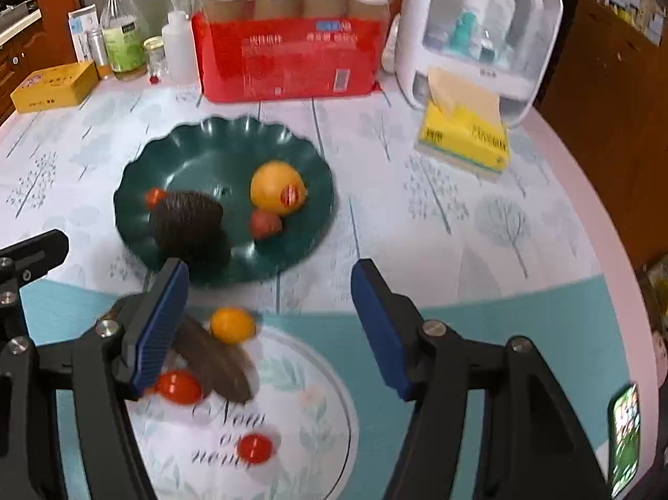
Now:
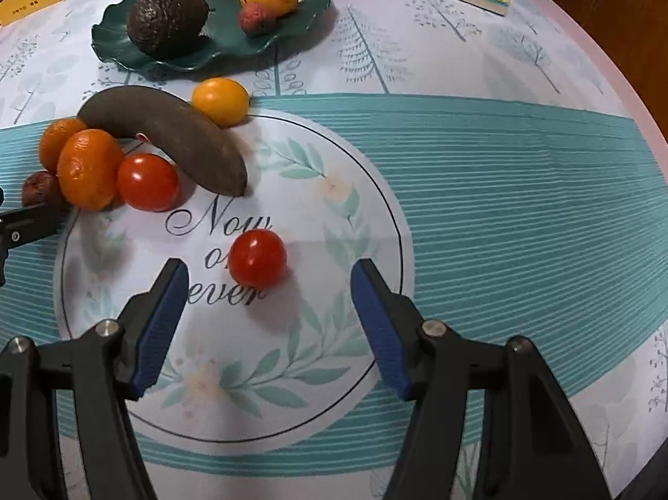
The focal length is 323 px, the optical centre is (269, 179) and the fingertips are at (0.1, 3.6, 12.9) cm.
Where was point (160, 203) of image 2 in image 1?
[188, 402]
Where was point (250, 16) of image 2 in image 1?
[259, 227]
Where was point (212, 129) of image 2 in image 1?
[226, 347]
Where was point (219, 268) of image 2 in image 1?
[229, 446]
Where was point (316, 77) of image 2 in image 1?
[310, 293]
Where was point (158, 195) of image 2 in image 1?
[188, 402]
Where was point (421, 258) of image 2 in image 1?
[363, 447]
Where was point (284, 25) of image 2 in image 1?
[288, 226]
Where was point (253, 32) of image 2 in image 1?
[260, 240]
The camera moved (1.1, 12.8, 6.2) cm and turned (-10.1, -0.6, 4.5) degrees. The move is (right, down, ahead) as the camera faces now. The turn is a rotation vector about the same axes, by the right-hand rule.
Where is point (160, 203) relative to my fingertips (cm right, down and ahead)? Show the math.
Same point in image 1: (188, 402)
Lens distortion: too large to triangulate
Depth by eye ≈ 16.6 cm
Right of the camera ≈ -5.9 cm
Down from the camera ≈ 1.3 cm
From the fingertips = (right, down, depth) - fingertips = (-5.9, 1.3, 16.6) - (0.1, 3.6, 12.9) = (-6.0, -2.3, 3.7) cm
Would closing now pinch that exact spot? no
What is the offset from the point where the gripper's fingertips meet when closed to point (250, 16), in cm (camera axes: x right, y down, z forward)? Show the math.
Same point in image 1: (259, 227)
Lens distortion: too large to triangulate
Depth by eye ≈ 24.2 cm
Right of the camera ≈ -1.6 cm
Down from the camera ≈ -13.5 cm
From the fingertips = (right, down, depth) - fingertips = (-1.6, -13.5, 24.2) - (0.1, 3.6, 12.9) = (-1.7, -17.1, 11.3) cm
Would closing now pinch that exact spot? no
